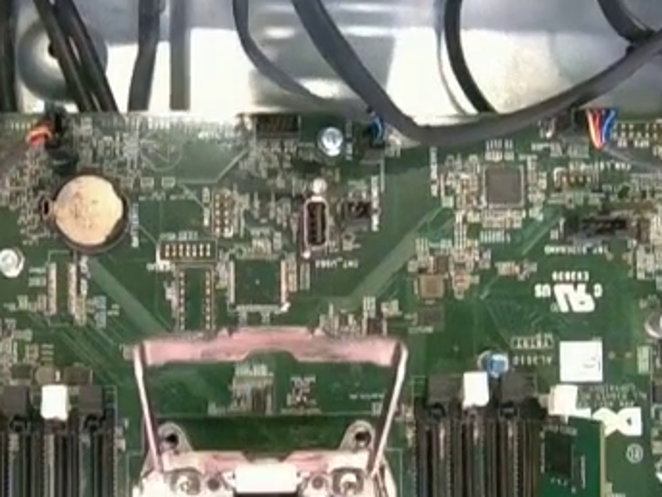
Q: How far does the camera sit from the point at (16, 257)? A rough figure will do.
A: 22 centimeters
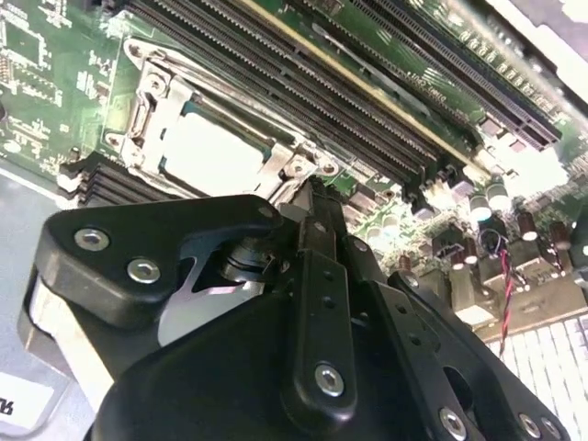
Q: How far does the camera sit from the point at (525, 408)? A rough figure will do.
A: 8 centimeters
